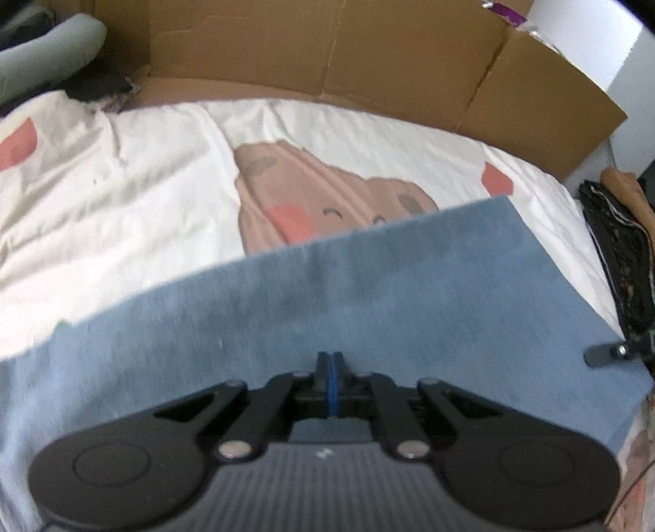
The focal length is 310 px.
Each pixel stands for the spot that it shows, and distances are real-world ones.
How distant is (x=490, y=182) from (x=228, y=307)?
0.354 meters

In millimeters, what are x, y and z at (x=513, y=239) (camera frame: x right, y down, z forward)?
(192, -48, 260)

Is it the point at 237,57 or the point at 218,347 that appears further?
the point at 237,57

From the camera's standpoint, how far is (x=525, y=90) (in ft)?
0.927

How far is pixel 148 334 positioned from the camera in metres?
0.125

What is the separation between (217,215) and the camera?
0.216m

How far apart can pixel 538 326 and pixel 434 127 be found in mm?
335

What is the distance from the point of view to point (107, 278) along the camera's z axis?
0.569 ft

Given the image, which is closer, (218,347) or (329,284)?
(218,347)

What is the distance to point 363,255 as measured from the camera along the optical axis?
0.630 ft

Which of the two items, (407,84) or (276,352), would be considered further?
(407,84)

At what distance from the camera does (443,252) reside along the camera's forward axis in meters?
0.222

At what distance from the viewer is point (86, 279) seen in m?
0.169

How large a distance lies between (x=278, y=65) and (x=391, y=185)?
0.900ft

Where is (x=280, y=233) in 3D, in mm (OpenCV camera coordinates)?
(-33, -40, 220)

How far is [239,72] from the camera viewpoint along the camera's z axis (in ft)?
1.195

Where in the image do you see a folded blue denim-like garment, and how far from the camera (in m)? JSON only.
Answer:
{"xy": [369, 278], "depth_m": 0.192}

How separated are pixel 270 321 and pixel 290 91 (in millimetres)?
388

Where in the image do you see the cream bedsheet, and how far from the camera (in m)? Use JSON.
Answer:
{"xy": [164, 184], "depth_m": 0.222}
